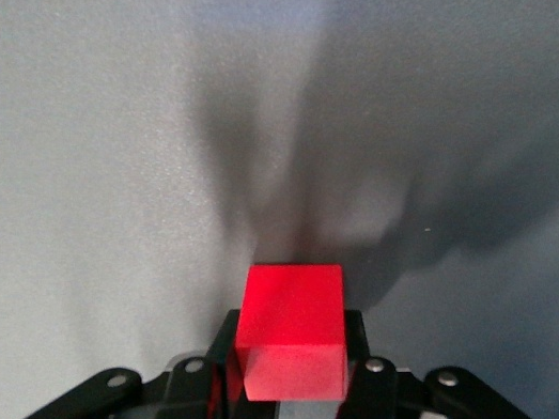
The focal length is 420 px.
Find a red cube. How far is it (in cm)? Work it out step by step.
Location: (292, 325)
Edges: (291, 265), (291, 400)
Size in pixels = 400 - 265 = 135 px
Physical size ≈ 4.6 cm
Distance = focal length · physical size / size in pixels = 420 · 4.6 / 135 = 14.3 cm
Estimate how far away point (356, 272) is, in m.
0.164
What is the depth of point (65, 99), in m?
0.133
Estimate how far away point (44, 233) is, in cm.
16.0
